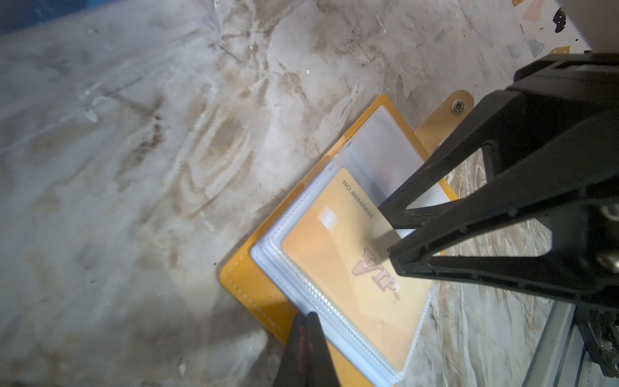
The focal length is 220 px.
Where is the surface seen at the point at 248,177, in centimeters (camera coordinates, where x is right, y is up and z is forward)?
(-2.8, 1.2, 10.6)

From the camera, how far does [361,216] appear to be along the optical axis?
11.5cm

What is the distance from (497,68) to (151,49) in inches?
16.94

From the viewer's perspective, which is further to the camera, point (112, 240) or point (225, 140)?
point (225, 140)

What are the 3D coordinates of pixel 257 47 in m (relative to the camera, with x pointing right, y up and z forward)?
(-0.027, 0.083, 0.125)

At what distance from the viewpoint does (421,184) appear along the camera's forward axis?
11.4 centimetres

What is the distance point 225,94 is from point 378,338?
0.134m

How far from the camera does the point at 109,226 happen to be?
0.078 meters

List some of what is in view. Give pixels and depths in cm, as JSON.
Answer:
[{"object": "orange card holder", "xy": [247, 282], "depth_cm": 9.1}, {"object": "gold VIP card", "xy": [338, 255], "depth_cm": 10.3}]

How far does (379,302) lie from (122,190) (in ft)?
0.393

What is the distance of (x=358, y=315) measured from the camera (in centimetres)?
10.1

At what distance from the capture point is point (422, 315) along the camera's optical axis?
0.122m

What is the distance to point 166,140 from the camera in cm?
9.2

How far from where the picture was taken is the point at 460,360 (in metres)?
0.148

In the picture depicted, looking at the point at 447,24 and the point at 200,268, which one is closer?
the point at 200,268

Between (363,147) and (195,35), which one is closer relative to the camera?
(195,35)

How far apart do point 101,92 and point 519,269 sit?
0.588 feet

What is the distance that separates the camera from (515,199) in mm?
69
